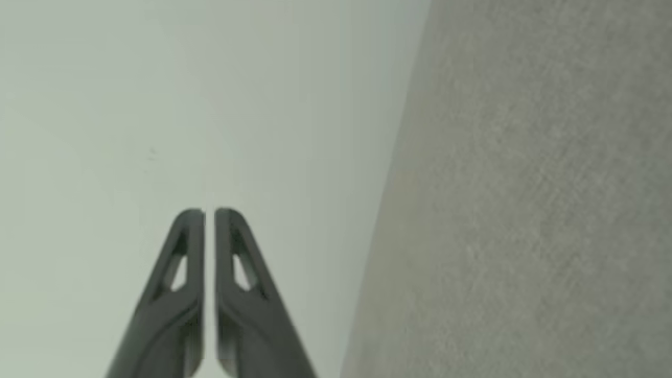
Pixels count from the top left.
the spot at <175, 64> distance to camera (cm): 47.8
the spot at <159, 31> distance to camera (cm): 46.2
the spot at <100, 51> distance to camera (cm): 44.0
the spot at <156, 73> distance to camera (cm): 47.3
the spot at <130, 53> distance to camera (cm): 45.2
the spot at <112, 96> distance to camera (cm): 46.3
